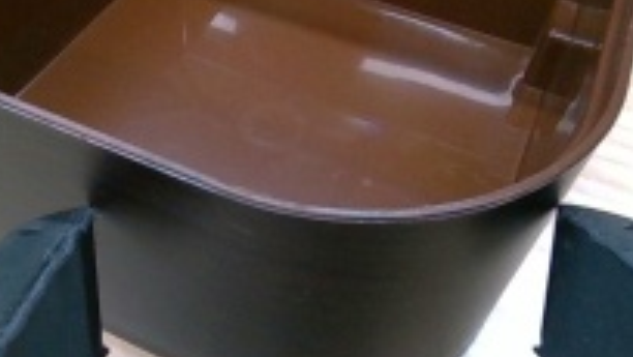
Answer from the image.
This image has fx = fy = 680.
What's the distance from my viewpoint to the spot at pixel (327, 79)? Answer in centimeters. ~19.1 cm
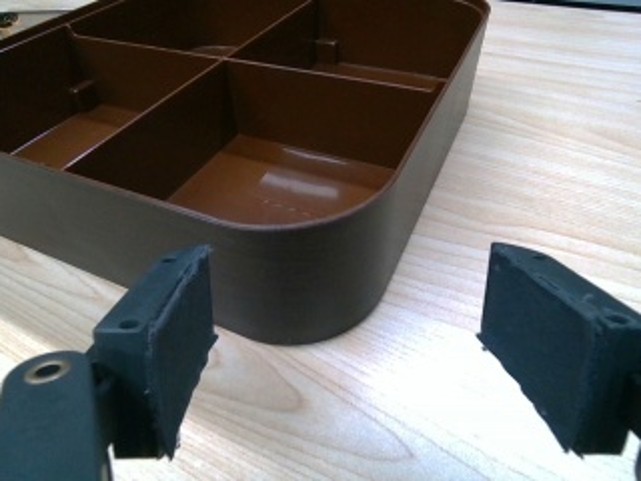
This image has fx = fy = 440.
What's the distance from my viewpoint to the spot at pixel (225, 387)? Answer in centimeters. ~16.0 cm
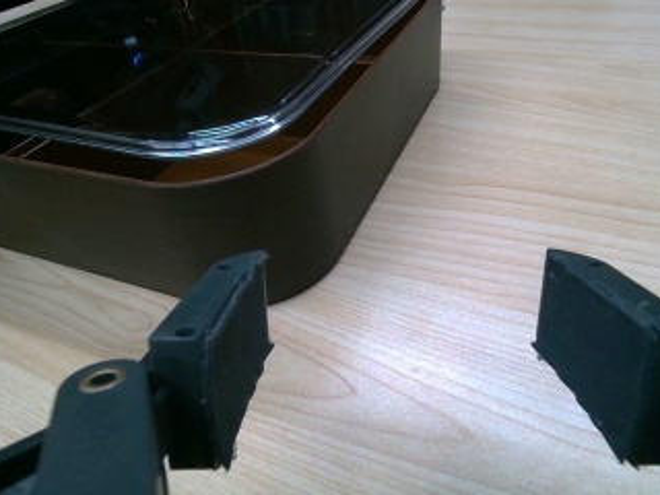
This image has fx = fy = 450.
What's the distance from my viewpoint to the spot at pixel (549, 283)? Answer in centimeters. ~9.1 cm
